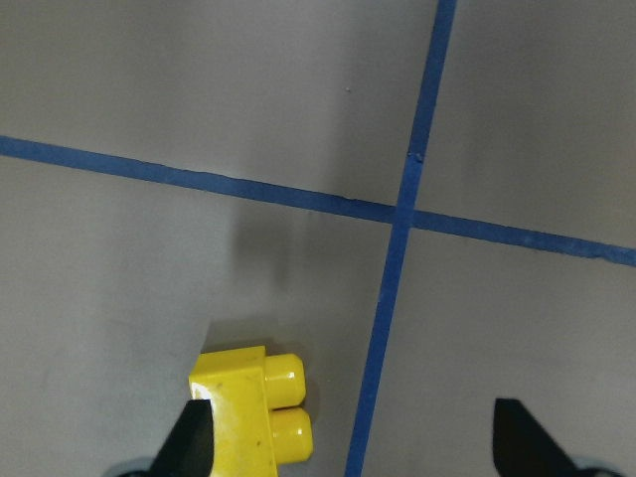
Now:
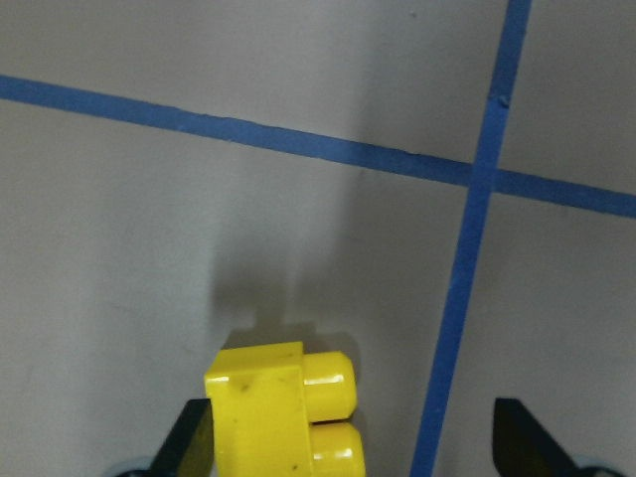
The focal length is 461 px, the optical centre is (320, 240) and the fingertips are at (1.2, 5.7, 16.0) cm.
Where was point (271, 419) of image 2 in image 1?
[240, 408]
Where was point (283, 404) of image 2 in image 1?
[249, 397]
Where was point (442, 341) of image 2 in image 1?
[373, 342]
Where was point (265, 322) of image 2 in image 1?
[234, 329]
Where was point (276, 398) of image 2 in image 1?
[243, 391]
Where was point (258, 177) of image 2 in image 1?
[229, 219]
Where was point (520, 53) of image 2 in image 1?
[431, 121]
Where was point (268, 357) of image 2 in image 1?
[238, 360]
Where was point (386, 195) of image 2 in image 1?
[328, 231]
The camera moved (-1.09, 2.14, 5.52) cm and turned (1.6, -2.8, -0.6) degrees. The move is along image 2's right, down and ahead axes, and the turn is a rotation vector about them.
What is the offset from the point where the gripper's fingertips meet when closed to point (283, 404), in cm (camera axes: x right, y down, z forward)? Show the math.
Same point in image 1: (249, 397)
Lens distortion: small
With the camera's turn undone = (249, 397) rotated by (-1.6, 2.8, 0.6) degrees = (270, 410)
Shift in x = 270 − 283 = -13 px
Pixels from centre = 270 − 320 = -50 px
Depth = (focal length × move right − pixels from centre × move ahead) / shift = (461 × (-1.09) − (-50) × 5.52) / (-13) = (-502.49 − (-276)) / (-13) = -226.49 / (-13) = 17.4 cm
Right of the camera = (x − centre x) × depth / focal length = (283 − 320) × 17.4 / 461 = -1.4 cm
Down from the camera = (y − centre y) × depth / focal length = (404 − 240) × 17.4 / 461 = 6.2 cm
Offset = (right, down, depth) − fingertips = (-1.4, 6.2, 17.4) − (1.2, 5.7, 16.0) = (-2.6, 0.5, 1.4) cm
Would closing now pinch that exact spot? maybe
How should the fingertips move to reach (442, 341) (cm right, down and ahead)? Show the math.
Same point in image 1: (373, 342)
Lens distortion: small
With the camera's turn undone = (373, 342) rotated by (-1.6, 2.8, 0.6) degrees = (395, 357)
Shift in x = 395 − 442 = -47 px
Pixels from centre = 395 − 320 = 75 px
Depth = (focal length × move right − pixels from centre × move ahead) / shift = (461 × (-1.09) − 75 × 5.52) / (-47) = (-502.49 − 414) / (-47) = -916.49 / (-47) = 19.5 cm
Right of the camera = (x − centre x) × depth / focal length = (442 − 320) × 19.5 / 461 = 5.2 cm
Down from the camera = (y − centre y) × depth / focal length = (341 − 240) × 19.5 / 461 = 4.3 cm
Offset = (right, down, depth) − fingertips = (5.2, 4.3, 19.5) − (1.2, 5.7, 16.0) = (4.0, -1.4, 3.5) cm
Would closing now pinch that exact spot? no
